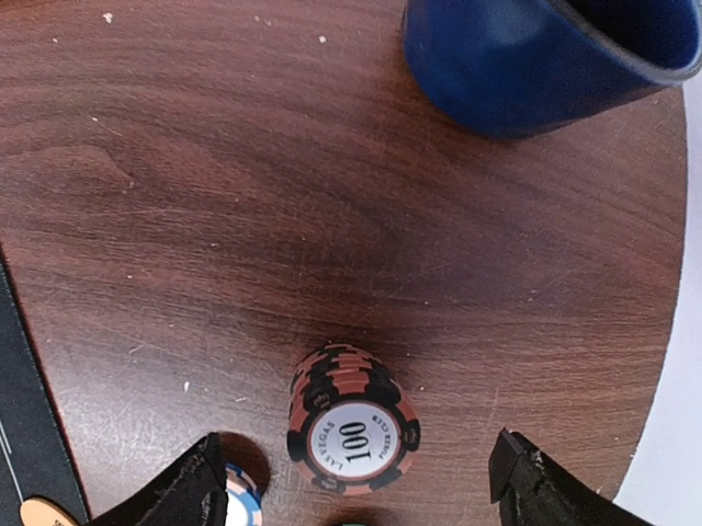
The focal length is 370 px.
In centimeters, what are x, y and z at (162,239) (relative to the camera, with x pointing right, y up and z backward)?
(-7.5, 0.8, -13.0)

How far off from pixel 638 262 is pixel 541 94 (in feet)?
0.408

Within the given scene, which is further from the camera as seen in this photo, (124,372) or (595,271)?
(595,271)

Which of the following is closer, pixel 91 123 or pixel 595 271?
pixel 91 123

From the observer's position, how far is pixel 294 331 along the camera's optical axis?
137 mm

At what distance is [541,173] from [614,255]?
0.192 ft

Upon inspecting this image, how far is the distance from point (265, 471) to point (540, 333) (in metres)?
0.133

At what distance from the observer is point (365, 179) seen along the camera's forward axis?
0.454ft

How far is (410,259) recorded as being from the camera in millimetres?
141

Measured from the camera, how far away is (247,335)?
13.5cm

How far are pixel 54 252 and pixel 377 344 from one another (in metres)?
0.145

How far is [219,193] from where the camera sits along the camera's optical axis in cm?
13.2

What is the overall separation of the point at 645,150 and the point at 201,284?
22.8cm

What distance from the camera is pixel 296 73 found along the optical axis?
0.134 m

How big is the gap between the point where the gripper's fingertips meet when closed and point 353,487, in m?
0.017

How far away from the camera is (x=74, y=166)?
124 millimetres

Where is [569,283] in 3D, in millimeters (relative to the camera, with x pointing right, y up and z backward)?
(97, -10, -150)

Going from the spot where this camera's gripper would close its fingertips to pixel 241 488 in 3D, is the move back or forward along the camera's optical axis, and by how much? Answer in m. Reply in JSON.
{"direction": "forward", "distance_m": 0.028}

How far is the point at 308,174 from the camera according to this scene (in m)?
0.136

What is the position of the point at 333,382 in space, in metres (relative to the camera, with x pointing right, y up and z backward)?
(-0.006, -0.034, -0.100)

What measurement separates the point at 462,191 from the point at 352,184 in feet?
0.144

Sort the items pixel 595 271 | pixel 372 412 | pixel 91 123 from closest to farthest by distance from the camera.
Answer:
pixel 372 412 < pixel 91 123 < pixel 595 271

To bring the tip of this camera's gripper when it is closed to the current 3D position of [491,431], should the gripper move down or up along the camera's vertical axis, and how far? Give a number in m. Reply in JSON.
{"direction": "down", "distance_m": 0.022}

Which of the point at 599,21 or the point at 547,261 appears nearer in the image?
the point at 599,21

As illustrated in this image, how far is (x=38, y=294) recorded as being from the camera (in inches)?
4.87

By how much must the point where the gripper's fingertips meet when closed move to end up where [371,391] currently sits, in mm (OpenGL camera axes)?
(3, 18, -8)

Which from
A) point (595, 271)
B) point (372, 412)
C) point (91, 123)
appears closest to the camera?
point (372, 412)
